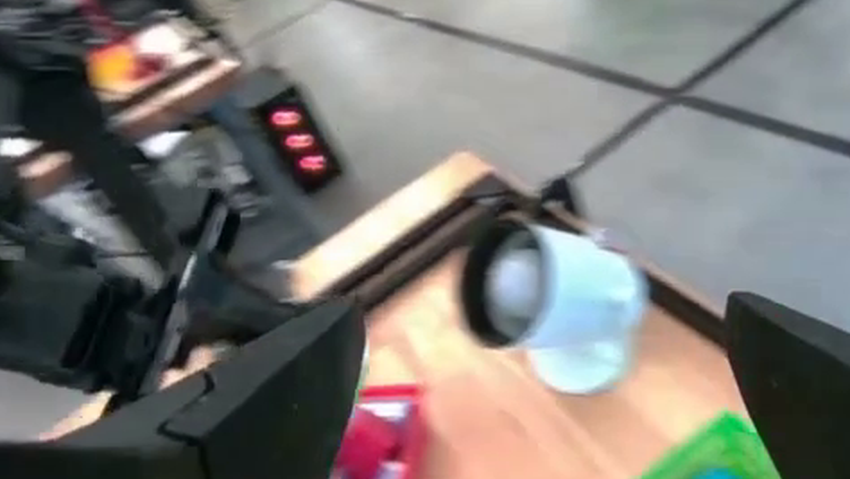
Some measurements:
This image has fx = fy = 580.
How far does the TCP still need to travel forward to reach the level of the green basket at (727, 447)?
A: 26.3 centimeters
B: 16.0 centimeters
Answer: A: 26.3 centimeters
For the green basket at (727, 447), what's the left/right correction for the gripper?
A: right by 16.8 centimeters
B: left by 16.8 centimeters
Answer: A: right by 16.8 centimeters
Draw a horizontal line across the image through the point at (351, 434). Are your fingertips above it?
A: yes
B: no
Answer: A: yes
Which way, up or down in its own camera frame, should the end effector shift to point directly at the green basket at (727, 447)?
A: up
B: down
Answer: B: down
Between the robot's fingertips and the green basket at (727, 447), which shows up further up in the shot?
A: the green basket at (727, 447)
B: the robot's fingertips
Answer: B: the robot's fingertips
